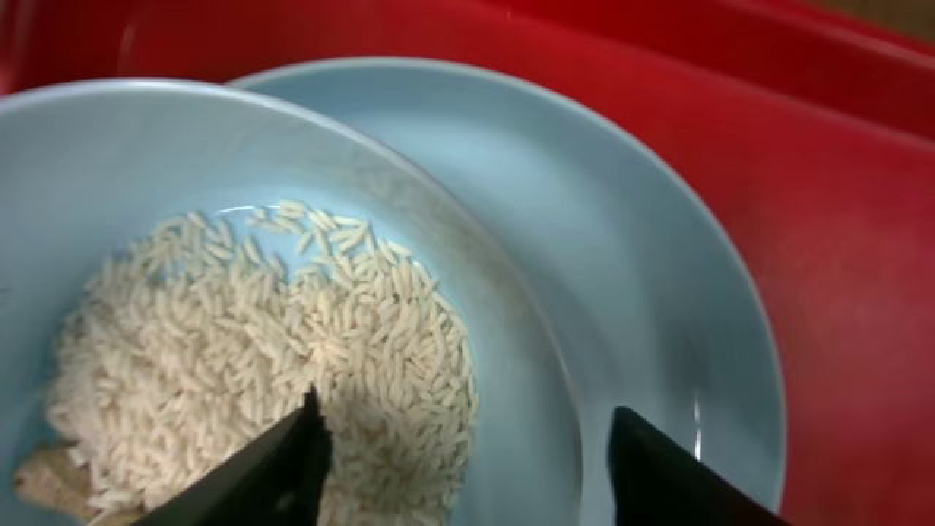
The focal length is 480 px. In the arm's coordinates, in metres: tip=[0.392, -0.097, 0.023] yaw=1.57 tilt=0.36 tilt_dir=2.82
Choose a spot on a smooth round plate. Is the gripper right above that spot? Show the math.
Smooth round plate: at (615, 240)
Spot straight below the gripper: (454, 398)
Error right in the picture ≈ 0.041 m
Error up in the picture ≈ 0.036 m
Picture right, in the arm's axes = (cos(yaw), sin(yaw)) = (cos(1.57), sin(1.57)) = (0.001, 1.000)
Picture up, in the arm's axes = (-sin(yaw), cos(yaw)) = (-1.000, 0.001)
Move = error right · picture right + error up · picture up = 0.041 · (0.001, 1.000) + 0.036 · (-1.000, 0.001) = (-0.036, 0.041) m
New position = tip + move = (0.392, -0.097) + (-0.036, 0.041) = (0.356, -0.056) m
Length of the move = √((-0.036)² + 0.041²) = 0.055 m
Lined up (within 0.02 m)? 0.055 ≥ 0.02, so no
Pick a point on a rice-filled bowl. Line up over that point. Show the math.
Rice-filled bowl: at (241, 257)
Spot straight below the gripper: (454, 398)
Error right in the picture ≈ -0.049 m
Error up in the picture ≈ 0.033 m
Picture right, in the arm's axes = (cos(yaw), sin(yaw)) = (cos(1.57), sin(1.57)) = (0.001, 1.000)
Picture up, in the arm's axes = (-sin(yaw), cos(yaw)) = (-1.000, 0.001)
Move = error right · picture right + error up · picture up = -0.049 · (0.001, 1.000) + 0.033 · (-1.000, 0.001) = (-0.033, -0.049) m
New position = tip + move = (0.392, -0.097) + (-0.033, -0.049) = (0.359, -0.146) m
Length of the move = √((-0.033)² + (-0.049)²) = 0.059 m
Lined up before the move (within 0.02 m)? 0.059 ≥ 0.02, so no
